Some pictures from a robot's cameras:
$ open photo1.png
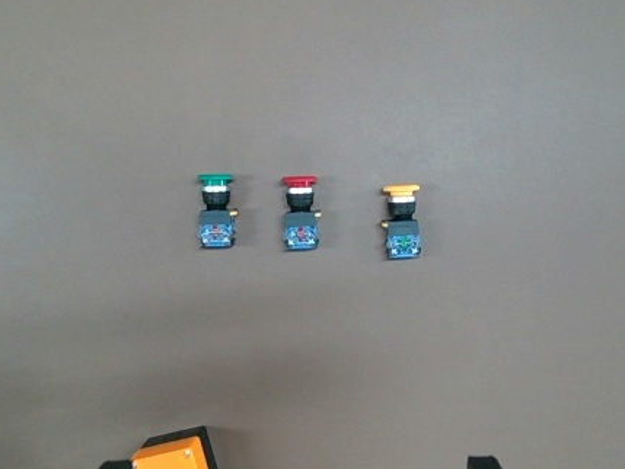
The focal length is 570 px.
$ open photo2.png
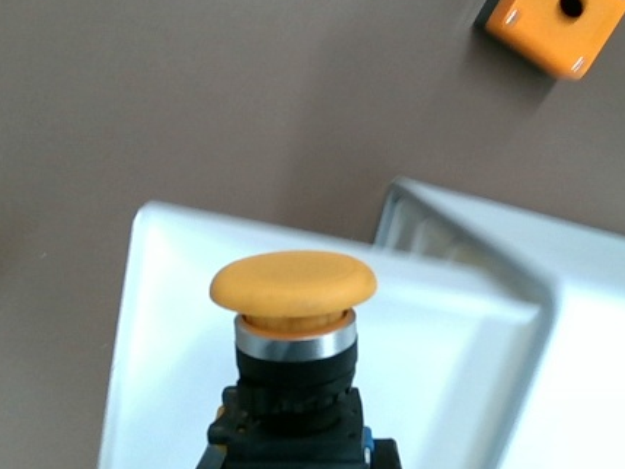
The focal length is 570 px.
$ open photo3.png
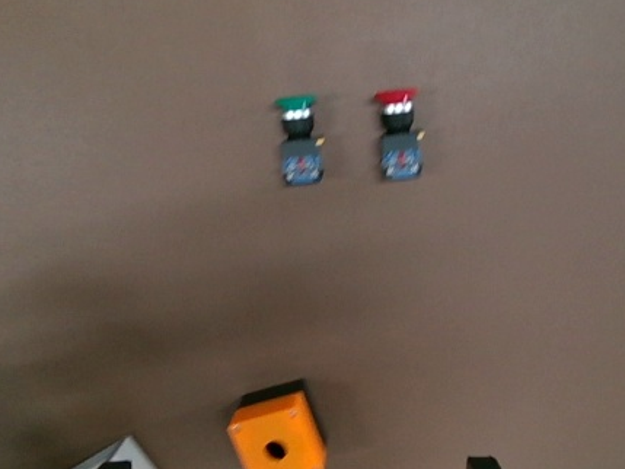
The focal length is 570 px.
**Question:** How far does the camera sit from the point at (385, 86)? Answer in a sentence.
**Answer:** It's about 0.519 metres away.

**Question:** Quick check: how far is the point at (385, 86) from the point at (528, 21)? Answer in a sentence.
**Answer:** My estimate is 0.136 metres.

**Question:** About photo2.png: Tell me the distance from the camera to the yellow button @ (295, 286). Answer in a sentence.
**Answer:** Its depth is about 0.126 metres.

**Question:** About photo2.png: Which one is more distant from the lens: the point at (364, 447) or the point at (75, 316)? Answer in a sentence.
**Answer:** The point at (75, 316) is further away.

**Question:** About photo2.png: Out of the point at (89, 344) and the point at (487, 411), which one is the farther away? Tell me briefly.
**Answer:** Farther: the point at (89, 344)

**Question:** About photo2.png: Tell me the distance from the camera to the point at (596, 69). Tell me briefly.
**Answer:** Roughly 0.478 metres.

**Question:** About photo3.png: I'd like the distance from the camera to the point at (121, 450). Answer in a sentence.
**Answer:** That's 0.599 metres.

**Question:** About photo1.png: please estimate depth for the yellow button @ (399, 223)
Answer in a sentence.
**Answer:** It's 0.589 metres away.

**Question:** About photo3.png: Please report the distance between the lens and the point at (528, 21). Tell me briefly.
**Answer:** Close to 0.494 metres.

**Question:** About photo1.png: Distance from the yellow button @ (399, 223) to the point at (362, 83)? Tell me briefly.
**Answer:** Just about 0.156 metres.

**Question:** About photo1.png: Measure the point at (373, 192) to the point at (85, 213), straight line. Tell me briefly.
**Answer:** Roughly 0.319 metres.

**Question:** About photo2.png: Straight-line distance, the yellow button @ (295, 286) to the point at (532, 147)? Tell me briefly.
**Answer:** Somewhere around 0.426 metres.

